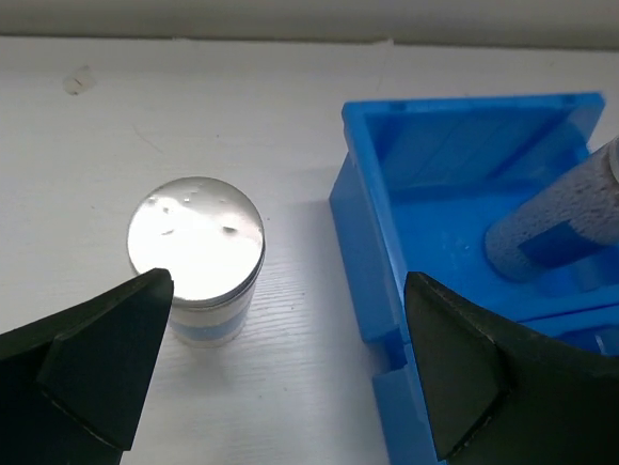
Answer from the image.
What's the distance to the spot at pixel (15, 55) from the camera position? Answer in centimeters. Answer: Roughly 36.4 cm.
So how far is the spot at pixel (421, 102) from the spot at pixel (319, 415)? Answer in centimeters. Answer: My estimate is 22.8 cm.
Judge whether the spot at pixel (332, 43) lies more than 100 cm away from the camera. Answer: no
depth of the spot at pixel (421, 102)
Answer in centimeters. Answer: It's roughly 27.9 cm from the lens.
